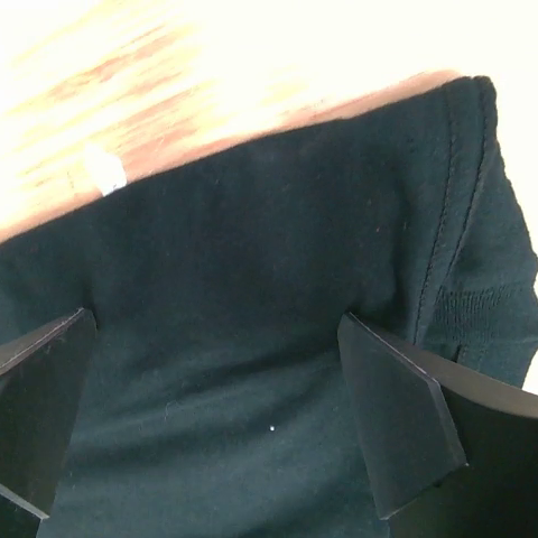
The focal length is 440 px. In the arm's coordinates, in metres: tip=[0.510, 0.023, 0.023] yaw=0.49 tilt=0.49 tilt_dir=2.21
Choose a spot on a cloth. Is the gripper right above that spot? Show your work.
Cloth: pixel (231, 258)
Where the gripper would land: (213, 321)
Gap right in the picture ≈ 0.006 m
Gap up in the picture ≈ 0.024 m
Picture right, in the arm's axes = (cos(yaw), sin(yaw)) = (cos(0.49), sin(0.49)) = (0.882, 0.471)
Picture up, in the arm's axes = (-sin(yaw), cos(yaw)) = (-0.471, 0.882)
Move = gap right × picture right + gap up × picture up = 0.006 × (0.882, 0.471) + 0.024 × (-0.471, 0.882) = (-0.006, 0.024) m
New position = tip + move = (0.510, 0.023) + (-0.006, 0.024) = (0.504, 0.047) m
Length of the move = √((-0.006)² + 0.024²) = 0.025 m
Lined up (within 0.02 m)? 0.025 ≥ 0.02, so no
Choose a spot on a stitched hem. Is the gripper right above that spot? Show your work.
Stitched hem: pixel (444, 247)
Where the gripper would land: (213, 321)
Gap right in the picture ≈ 0.068 m
Gap up in the picture ≈ 0.030 m
Picture right, in the arm's axes = (cos(yaw), sin(yaw)) = (cos(0.49), sin(0.49)) = (0.882, 0.471)
Picture up, in the arm's axes = (-sin(yaw), cos(yaw)) = (-0.471, 0.882)
Move = gap right × picture right + gap up × picture up = 0.068 × (0.882, 0.471) + 0.030 × (-0.471, 0.882) = (0.046, 0.058) m
New position = tip + move = (0.510, 0.023) + (0.046, 0.058) = (0.556, 0.081) m
Length of the move = √(0.046² + 0.058²) = 0.074 m
Lined up (within 0.02 m)? 0.074 ≥ 0.02, so no
